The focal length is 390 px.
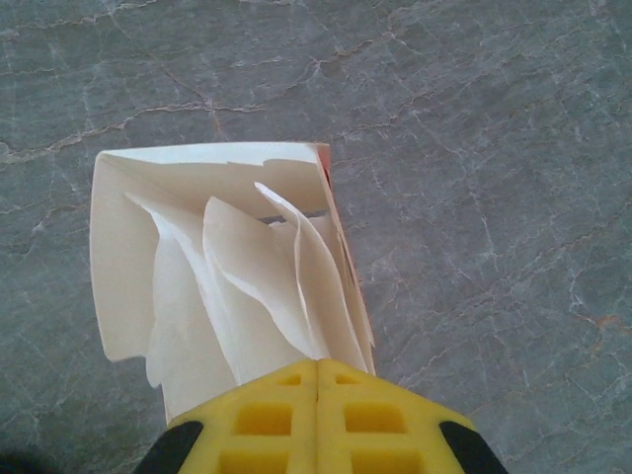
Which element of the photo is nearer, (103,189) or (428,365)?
(103,189)

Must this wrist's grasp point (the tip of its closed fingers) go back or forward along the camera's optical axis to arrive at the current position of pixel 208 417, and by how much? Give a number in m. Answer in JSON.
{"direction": "back", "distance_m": 0.029}

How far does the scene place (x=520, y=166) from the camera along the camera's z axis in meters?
0.240

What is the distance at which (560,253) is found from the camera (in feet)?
0.771

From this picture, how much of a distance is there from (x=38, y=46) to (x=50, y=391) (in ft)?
0.615

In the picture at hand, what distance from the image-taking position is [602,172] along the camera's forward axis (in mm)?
247

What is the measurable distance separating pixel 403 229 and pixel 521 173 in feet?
0.283

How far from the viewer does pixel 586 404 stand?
223mm

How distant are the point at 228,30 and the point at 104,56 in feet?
0.239

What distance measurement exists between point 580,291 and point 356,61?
0.643 feet

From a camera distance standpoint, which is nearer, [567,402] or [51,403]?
[51,403]

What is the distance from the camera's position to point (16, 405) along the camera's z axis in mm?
189

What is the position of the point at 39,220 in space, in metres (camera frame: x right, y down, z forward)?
(-0.148, -0.007, 0.203)

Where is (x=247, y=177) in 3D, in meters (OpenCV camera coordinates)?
(-0.020, -0.016, 0.108)

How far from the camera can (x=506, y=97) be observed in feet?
0.808

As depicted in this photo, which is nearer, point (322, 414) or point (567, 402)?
point (322, 414)

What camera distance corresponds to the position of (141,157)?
97 millimetres

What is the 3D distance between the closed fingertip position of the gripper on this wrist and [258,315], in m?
0.026

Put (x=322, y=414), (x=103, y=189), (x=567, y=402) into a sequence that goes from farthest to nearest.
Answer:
(x=567, y=402)
(x=103, y=189)
(x=322, y=414)

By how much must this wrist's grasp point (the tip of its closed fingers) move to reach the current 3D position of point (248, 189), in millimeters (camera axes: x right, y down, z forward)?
(-21, -48, 19)

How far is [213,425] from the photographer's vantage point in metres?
0.062

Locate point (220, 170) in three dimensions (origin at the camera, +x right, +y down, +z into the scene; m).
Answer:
(-0.027, -0.017, 0.103)

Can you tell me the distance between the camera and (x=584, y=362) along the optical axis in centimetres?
22.7

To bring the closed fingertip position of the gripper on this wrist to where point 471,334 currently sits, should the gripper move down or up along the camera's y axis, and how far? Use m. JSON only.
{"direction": "down", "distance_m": 0.023}

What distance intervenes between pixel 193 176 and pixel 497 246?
7.50 inches

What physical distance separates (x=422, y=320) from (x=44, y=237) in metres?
0.209

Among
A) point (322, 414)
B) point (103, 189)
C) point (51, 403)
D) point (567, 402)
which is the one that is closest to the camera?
point (322, 414)
